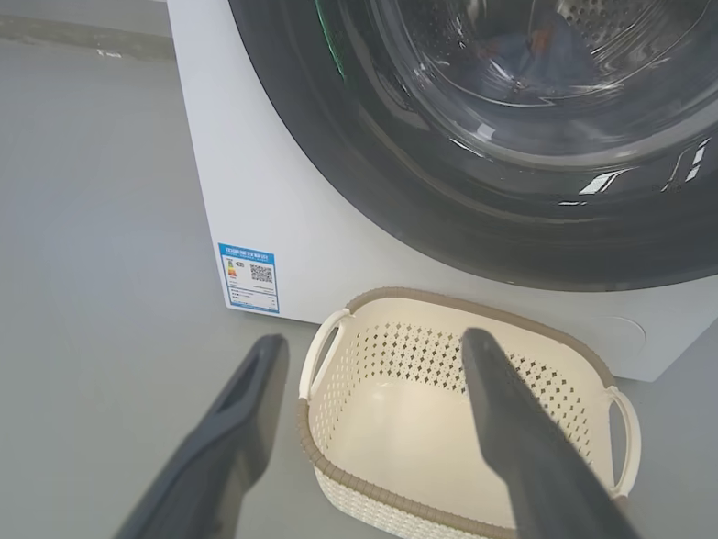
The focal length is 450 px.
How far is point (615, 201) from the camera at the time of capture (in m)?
0.345

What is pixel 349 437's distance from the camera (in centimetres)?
49.6

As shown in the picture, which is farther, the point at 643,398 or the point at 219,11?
the point at 643,398

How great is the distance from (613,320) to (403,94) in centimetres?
34.6

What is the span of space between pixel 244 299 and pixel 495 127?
371 mm

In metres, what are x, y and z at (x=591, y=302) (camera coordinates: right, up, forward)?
(0.254, -0.037, 0.472)

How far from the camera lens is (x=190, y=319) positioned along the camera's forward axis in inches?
23.51

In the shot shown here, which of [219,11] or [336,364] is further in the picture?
[336,364]

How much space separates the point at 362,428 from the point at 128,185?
22.51 inches

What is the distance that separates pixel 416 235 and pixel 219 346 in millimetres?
308

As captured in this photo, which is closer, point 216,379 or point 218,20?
point 218,20

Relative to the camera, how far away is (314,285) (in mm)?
533

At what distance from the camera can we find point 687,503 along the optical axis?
0.456 meters

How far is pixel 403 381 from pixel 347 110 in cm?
33.3

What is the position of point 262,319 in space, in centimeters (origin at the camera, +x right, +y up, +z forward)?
(-12.7, -6.7, 60.6)

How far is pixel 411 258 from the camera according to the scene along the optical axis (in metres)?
0.475

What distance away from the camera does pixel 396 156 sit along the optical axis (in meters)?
0.368

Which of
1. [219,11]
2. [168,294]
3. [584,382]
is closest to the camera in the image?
[219,11]

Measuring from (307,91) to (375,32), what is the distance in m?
0.067

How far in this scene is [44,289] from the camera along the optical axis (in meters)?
0.610

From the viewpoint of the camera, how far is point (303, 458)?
479 mm

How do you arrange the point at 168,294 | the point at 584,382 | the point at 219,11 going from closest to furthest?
1. the point at 219,11
2. the point at 584,382
3. the point at 168,294

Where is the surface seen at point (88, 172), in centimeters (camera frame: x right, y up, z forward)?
(-46.1, 16.6, 78.0)
